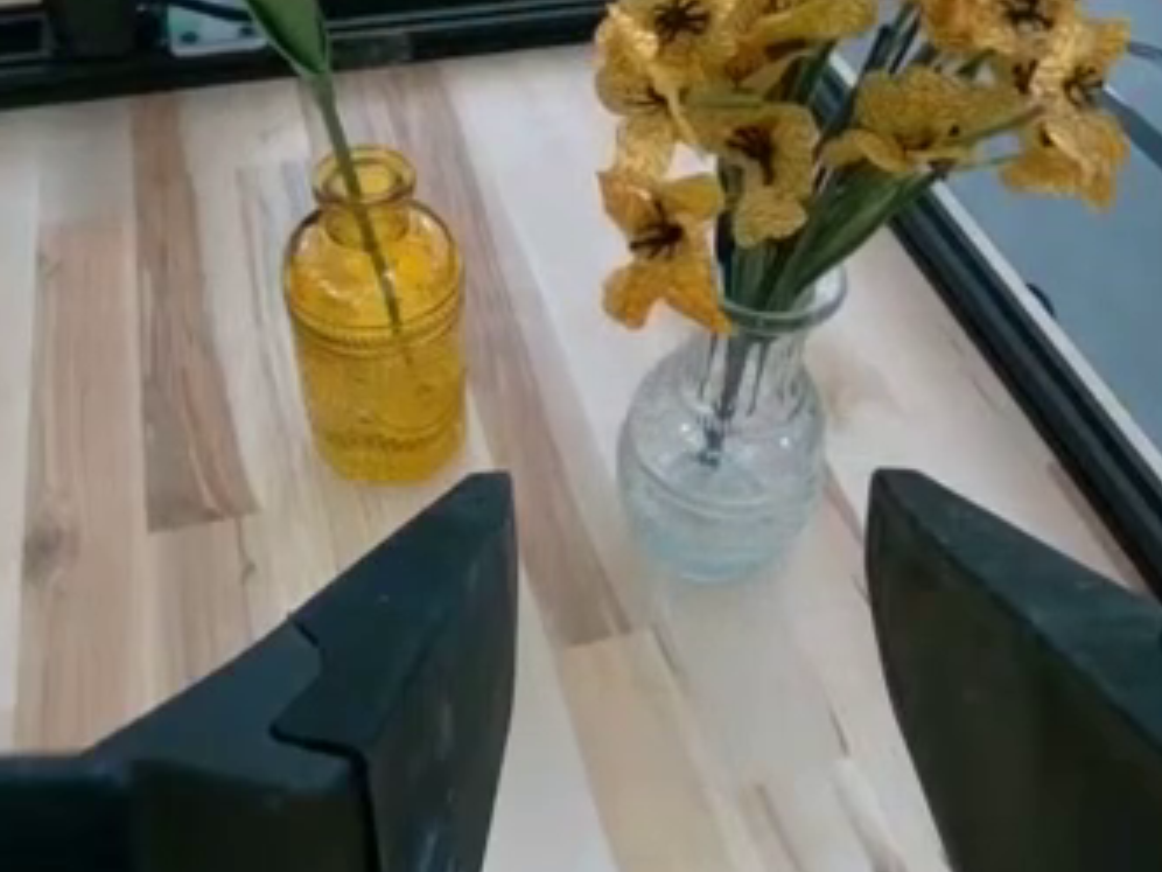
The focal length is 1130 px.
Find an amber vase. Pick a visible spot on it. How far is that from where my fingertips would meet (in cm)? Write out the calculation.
Where the fingertips would meet: pixel (695, 525), depth ≈ 10.9 cm
Amber vase: pixel (379, 365), depth ≈ 39.8 cm
Ahead = object depth − fingertip depth = 39.8 − 10.9 = 28.9 cm
Right of the fingertips ≈ -8.3 cm
Down from the fingertips ≈ -0.7 cm
Straight-line distance = √(ahead² + right² + down²) = √(28.9² + (-8.3)² + (-0.7)²) = 30.1 cm
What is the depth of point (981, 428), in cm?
48.2
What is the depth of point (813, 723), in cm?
38.3
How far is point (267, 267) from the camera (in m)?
0.53
